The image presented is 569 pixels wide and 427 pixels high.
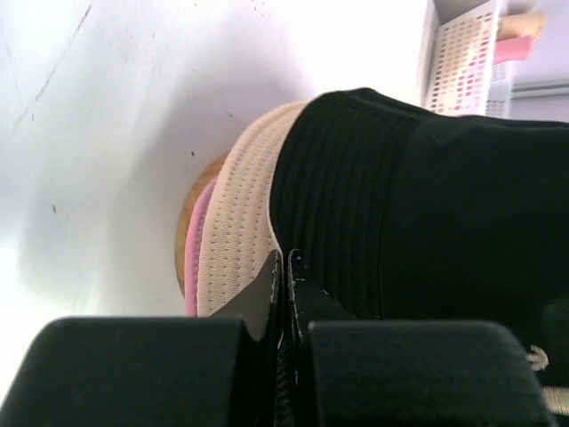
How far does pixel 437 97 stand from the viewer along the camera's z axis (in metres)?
0.601

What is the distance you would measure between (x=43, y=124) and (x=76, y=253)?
0.212ft

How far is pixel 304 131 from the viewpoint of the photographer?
0.168 metres

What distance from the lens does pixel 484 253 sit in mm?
138

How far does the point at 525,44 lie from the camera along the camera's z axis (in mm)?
562

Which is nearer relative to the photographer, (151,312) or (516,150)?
(516,150)

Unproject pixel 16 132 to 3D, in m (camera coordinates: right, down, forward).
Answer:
(-0.120, -0.037, 0.153)

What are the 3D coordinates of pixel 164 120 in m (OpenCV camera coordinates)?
(-0.075, -0.058, 0.211)

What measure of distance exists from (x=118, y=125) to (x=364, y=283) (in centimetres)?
15.3

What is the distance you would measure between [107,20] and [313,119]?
0.392 feet

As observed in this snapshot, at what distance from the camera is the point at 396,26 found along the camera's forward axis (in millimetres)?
482

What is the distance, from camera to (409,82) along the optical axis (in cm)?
55.0

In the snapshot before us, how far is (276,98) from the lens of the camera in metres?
0.293

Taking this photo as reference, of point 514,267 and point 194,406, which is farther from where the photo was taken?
point 514,267

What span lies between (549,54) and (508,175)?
77.5 centimetres

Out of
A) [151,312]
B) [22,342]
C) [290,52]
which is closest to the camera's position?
[22,342]

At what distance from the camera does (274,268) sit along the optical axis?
4.89 inches

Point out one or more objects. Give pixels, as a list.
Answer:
- brown wooden stand (185,228)
